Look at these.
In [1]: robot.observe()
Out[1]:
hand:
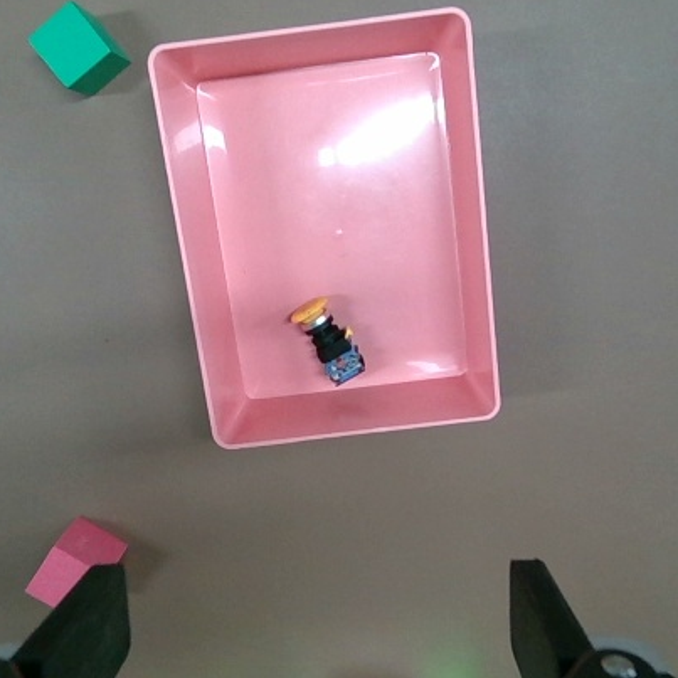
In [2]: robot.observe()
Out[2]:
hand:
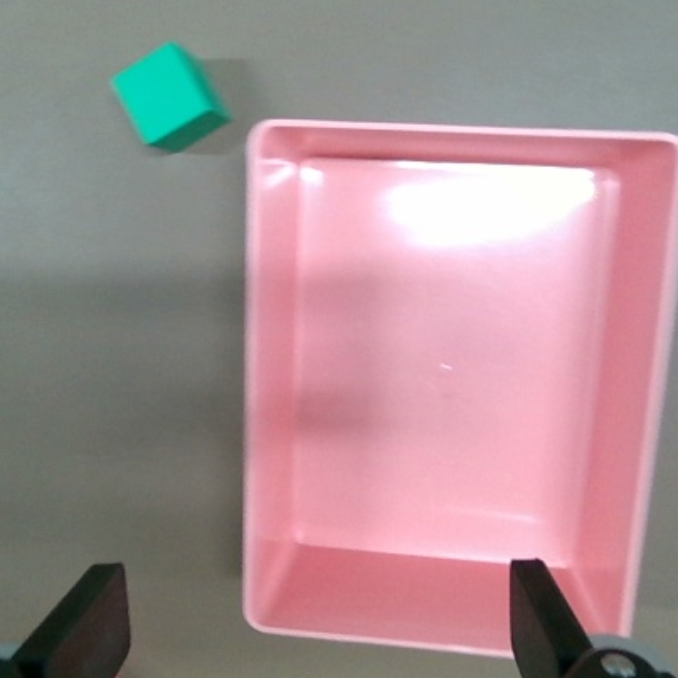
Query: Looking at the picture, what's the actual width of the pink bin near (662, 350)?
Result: 9.7 inches
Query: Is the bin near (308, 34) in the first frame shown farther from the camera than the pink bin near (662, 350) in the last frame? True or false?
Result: true
